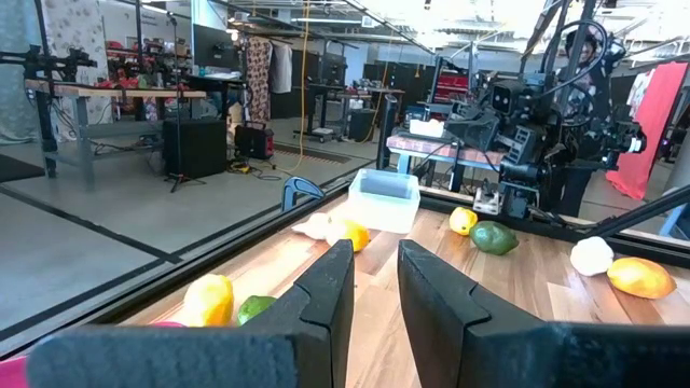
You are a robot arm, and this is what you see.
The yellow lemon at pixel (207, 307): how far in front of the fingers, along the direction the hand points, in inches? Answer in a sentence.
Looking down the gripper's axis, the fingertips are behind the yellow lemon at pixel (207, 307) by 6.6 inches.
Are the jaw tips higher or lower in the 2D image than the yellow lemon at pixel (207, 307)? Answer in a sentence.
The jaw tips are higher in the 2D image.
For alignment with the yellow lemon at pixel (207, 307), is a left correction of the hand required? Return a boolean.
true
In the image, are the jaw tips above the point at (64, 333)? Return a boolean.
True.
